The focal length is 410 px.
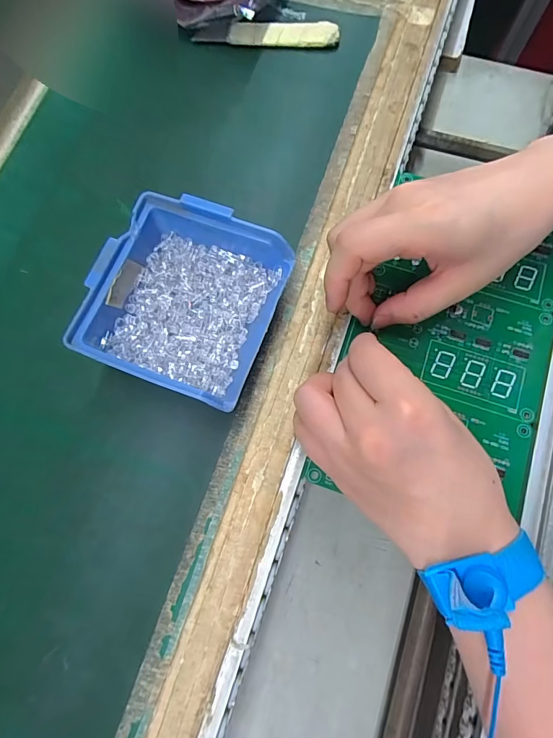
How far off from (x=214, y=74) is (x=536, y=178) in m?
0.253

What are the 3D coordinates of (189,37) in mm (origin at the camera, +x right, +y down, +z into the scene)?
(-69, -263, 326)

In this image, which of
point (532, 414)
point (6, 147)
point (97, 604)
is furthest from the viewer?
point (6, 147)

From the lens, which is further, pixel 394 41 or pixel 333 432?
pixel 394 41

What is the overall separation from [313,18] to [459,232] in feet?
0.838

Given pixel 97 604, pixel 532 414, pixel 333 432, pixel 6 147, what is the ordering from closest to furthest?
pixel 333 432
pixel 97 604
pixel 532 414
pixel 6 147

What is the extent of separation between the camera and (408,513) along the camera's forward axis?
19.1 centimetres

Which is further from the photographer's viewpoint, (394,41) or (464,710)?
(394,41)

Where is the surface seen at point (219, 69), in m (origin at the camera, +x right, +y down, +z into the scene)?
(-0.045, -0.236, 0.323)

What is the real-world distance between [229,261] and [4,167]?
0.195 m

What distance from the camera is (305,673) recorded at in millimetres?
314

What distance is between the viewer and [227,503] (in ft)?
0.767

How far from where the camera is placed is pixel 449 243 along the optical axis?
0.661 feet

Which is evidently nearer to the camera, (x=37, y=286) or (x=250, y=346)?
(x=250, y=346)

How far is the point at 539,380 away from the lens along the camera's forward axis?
0.851 feet

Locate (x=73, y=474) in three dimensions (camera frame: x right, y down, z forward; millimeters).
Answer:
(-122, 63, 246)

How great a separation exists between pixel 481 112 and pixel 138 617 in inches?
21.86

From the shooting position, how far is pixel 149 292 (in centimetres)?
25.1

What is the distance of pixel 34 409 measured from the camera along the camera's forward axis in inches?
10.01

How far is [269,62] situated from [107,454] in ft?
1.037

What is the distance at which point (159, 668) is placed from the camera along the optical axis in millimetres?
212

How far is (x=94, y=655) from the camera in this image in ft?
0.711

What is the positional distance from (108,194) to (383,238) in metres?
0.210
